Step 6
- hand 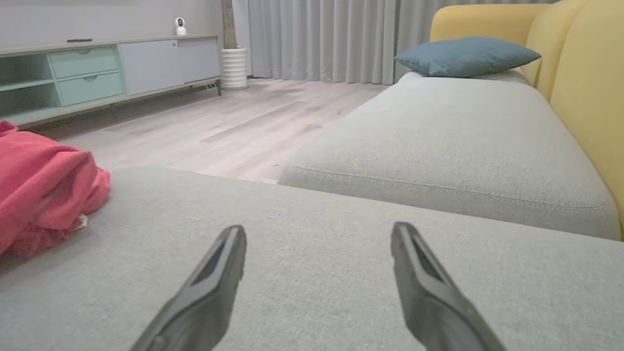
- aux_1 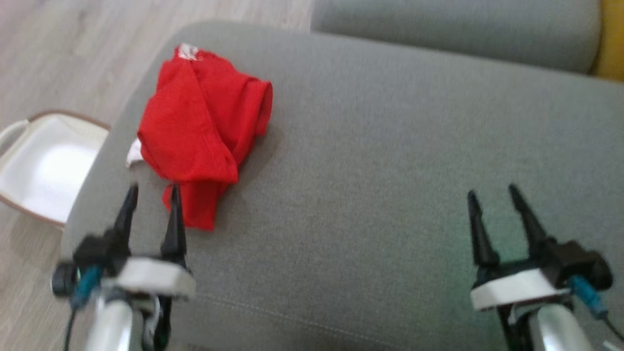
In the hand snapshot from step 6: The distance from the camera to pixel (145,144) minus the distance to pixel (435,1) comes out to -140cm.
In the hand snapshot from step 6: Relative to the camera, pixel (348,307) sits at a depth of 24cm.
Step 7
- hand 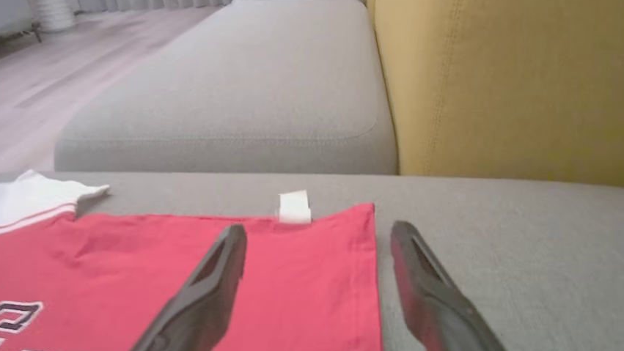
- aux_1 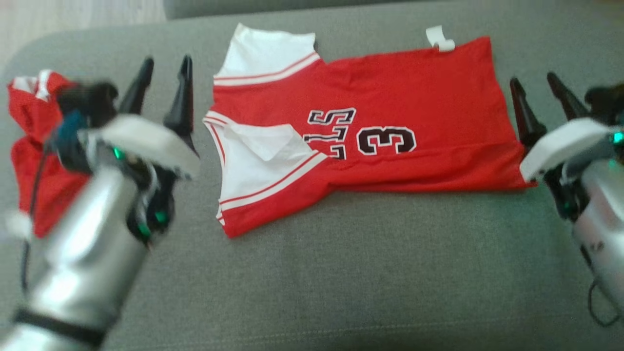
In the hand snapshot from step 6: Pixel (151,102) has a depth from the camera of 305cm.
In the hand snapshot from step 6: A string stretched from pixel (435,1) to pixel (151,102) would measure 263cm.
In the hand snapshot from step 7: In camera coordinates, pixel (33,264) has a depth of 26cm.
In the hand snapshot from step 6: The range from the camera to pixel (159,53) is 259cm.
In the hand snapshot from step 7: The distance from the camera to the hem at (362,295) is 22cm.
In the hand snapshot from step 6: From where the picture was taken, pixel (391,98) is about 105cm away.
